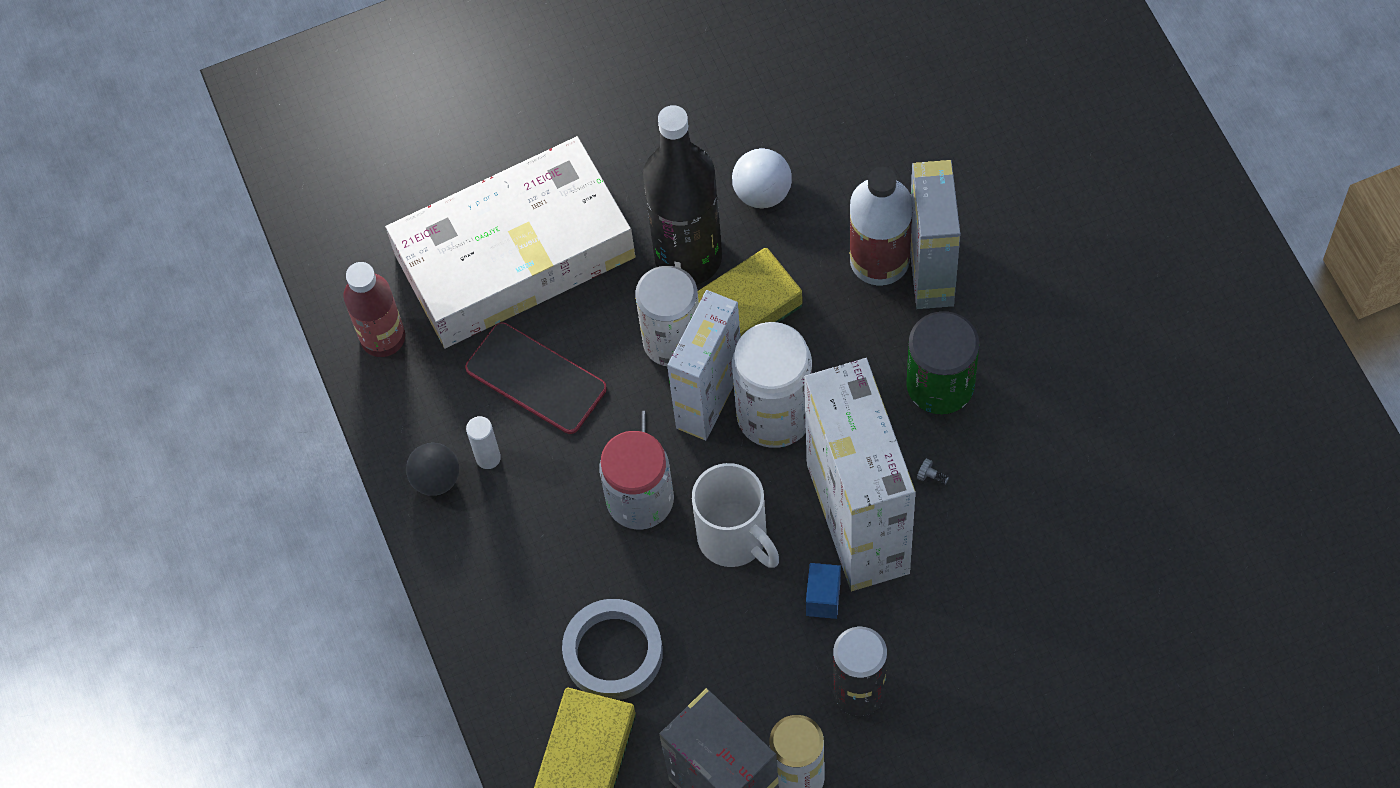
**Report the point-to-point distance between the can @ x=942, y=362 and the box @ x=859, y=474.**
0.23 m

**What distance is the box @ x=859, y=474 from the camera at?**
2.56 m

**Need depth of the can @ x=942, y=362 from the camera.**
2.74 m

**Guess how far the ball @ x=432, y=469 is from the lens.**
2.78 m

**depth from camera for the jar @ x=771, y=384**
2.69 m

**Distance of the spot at pixel x=518, y=255 from the lens?**
2.86 m

**How far apart, point to point, are the jar @ x=771, y=384 and the ball @ x=432, y=469?**
0.38 m

